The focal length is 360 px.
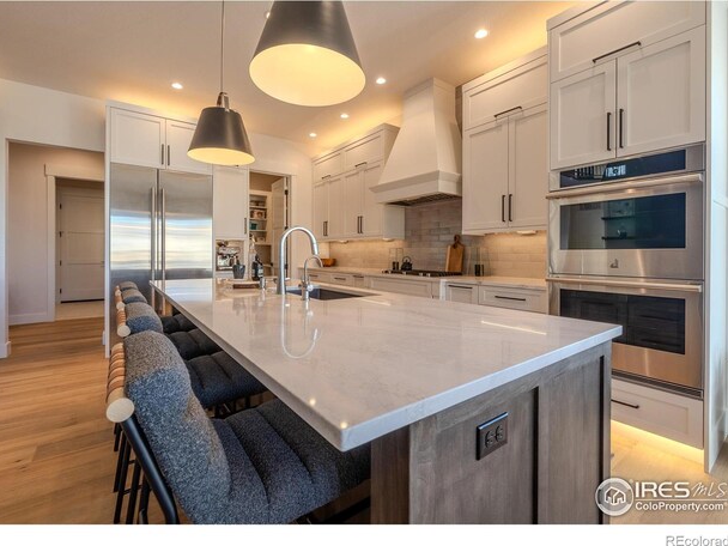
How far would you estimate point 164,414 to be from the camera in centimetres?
66

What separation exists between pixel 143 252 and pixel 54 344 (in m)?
1.71

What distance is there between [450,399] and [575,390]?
0.61 metres

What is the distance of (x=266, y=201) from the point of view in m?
7.02

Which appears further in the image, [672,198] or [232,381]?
[672,198]

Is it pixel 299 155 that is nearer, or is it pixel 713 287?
pixel 713 287

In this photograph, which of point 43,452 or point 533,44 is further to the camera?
point 533,44

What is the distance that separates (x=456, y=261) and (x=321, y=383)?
333cm

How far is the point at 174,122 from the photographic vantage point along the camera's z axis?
4133 millimetres

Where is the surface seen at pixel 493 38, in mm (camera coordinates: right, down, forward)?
(1055, -1904, 2918)

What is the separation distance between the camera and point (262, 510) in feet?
2.57

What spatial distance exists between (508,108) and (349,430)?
3234 millimetres

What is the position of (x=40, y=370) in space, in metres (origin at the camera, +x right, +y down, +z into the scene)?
(-3.09, 0.93, 3.35)

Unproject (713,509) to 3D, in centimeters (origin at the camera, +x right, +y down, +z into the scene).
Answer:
(154, 104, 160)

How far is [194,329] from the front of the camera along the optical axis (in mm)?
2363

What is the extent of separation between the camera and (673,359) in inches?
75.9

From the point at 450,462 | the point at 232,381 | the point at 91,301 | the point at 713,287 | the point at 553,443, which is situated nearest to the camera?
the point at 450,462

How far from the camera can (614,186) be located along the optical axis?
6.84 feet

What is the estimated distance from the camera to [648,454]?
6.62ft

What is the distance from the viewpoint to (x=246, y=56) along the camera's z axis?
3.16m

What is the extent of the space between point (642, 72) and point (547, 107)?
0.56 metres

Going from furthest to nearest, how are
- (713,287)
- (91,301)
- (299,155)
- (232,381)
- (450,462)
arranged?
(91,301) → (299,155) → (713,287) → (232,381) → (450,462)

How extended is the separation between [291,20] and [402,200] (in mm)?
2807
